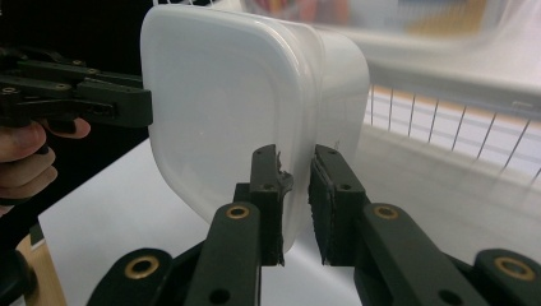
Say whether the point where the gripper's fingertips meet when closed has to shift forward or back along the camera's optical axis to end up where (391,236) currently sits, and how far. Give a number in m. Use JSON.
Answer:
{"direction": "back", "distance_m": 0.053}

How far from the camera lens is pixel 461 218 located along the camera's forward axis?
0.862 feet

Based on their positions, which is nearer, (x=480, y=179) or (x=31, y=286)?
(x=480, y=179)

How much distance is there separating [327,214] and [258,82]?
0.189ft

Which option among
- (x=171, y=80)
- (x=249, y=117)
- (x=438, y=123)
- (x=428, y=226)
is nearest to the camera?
(x=249, y=117)

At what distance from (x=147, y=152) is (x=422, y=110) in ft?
1.49

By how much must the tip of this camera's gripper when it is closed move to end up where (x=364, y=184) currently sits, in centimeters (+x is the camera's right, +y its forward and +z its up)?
(10.0, 20.6, -2.7)

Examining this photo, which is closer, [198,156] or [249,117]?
[249,117]

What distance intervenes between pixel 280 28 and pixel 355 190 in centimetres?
6.1

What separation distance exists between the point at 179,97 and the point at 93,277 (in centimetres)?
29.7

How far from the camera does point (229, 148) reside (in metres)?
0.15

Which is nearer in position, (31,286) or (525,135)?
(525,135)

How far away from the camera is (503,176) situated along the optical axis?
283 mm

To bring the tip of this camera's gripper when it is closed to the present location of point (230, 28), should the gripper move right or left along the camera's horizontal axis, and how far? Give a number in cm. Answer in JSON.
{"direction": "left", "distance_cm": 2.4}

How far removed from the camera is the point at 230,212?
6.8 centimetres

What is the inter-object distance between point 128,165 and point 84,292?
0.22 metres

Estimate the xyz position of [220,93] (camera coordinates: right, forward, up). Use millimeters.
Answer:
(-24, 136, 29)

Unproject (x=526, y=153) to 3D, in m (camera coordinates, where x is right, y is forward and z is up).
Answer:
(0.280, 0.300, 0.000)

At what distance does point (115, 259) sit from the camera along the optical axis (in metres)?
0.35

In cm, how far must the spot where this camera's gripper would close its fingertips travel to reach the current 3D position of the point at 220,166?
5.9

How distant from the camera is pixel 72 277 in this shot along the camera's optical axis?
34.2 cm

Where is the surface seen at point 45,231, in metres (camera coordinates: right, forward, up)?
(-0.339, 0.415, -0.118)

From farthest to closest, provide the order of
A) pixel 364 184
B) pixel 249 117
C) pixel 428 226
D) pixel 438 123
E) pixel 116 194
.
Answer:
pixel 116 194 → pixel 438 123 → pixel 364 184 → pixel 428 226 → pixel 249 117

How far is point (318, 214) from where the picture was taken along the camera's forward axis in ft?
0.28

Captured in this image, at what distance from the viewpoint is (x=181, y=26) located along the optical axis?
13.6 centimetres

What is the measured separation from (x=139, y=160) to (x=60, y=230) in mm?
153

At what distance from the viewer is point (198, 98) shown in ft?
0.50
